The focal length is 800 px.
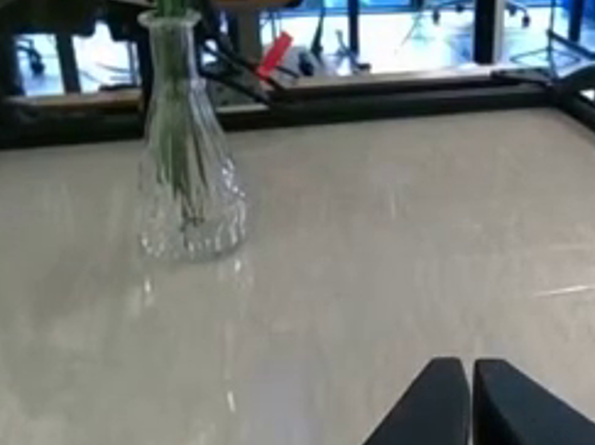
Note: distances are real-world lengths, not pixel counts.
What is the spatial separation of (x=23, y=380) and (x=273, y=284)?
0.143m

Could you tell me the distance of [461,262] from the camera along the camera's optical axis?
0.481 m

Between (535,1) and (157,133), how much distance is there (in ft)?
15.017

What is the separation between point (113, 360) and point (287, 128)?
36.9 cm

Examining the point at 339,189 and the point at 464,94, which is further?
the point at 464,94

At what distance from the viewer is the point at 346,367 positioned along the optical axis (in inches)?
15.38

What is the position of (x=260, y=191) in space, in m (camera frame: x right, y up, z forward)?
(-0.025, 0.022, 0.603)

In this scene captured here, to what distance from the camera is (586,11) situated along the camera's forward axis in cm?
477.9

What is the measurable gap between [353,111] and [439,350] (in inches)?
15.34

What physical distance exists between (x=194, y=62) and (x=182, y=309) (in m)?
0.143

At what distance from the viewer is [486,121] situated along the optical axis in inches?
28.90

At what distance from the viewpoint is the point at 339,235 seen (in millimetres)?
525

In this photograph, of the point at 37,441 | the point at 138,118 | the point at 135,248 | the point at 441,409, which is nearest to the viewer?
the point at 441,409

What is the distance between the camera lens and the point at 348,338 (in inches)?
16.27

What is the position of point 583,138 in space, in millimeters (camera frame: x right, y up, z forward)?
(252, 75, 678)

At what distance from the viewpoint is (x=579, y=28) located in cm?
449.3

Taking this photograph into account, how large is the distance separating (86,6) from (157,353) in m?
0.254

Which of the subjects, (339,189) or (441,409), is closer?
(441,409)

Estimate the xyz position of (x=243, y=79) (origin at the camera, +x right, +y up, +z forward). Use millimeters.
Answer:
(-46, 130, 750)

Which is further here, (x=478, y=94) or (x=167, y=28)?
(x=478, y=94)

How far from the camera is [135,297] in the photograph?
47.0 cm

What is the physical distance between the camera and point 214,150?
494 millimetres

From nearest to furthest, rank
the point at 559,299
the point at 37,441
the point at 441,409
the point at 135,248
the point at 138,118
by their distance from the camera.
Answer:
the point at 441,409
the point at 37,441
the point at 559,299
the point at 135,248
the point at 138,118
